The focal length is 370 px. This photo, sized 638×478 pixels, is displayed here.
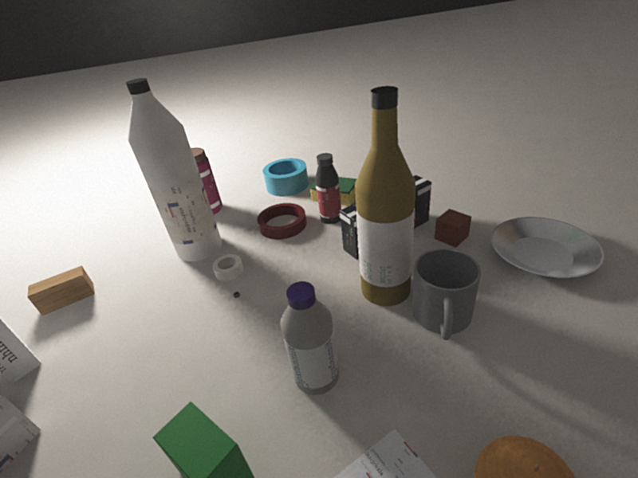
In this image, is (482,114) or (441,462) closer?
(441,462)

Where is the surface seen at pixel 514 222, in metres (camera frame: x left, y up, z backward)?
(-0.341, 0.029, -0.649)

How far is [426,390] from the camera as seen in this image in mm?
441

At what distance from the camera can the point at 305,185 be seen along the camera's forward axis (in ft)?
2.838

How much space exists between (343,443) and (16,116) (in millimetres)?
2137

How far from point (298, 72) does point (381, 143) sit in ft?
5.236

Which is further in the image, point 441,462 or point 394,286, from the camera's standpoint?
point 394,286

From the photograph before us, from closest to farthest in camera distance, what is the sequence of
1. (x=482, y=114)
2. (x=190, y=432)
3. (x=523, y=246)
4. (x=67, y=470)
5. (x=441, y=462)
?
1. (x=190, y=432)
2. (x=441, y=462)
3. (x=67, y=470)
4. (x=523, y=246)
5. (x=482, y=114)

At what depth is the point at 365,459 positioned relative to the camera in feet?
1.274

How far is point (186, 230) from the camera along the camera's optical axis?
655 millimetres

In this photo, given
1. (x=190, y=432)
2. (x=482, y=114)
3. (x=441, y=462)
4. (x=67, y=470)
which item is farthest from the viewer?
(x=482, y=114)

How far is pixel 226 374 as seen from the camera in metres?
0.490

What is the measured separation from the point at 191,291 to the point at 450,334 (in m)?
0.415

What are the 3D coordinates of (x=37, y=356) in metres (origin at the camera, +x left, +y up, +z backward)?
(0.416, -0.174, -0.551)

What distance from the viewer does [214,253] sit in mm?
707

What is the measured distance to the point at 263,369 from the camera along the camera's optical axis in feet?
1.608

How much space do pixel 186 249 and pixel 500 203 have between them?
61.0 centimetres

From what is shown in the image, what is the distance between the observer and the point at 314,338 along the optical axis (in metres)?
0.392

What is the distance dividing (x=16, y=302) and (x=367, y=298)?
615mm

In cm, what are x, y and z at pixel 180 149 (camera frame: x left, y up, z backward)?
(21.9, 14.2, -58.8)

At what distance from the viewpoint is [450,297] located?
18.11 inches

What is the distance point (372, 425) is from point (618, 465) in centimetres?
23.7
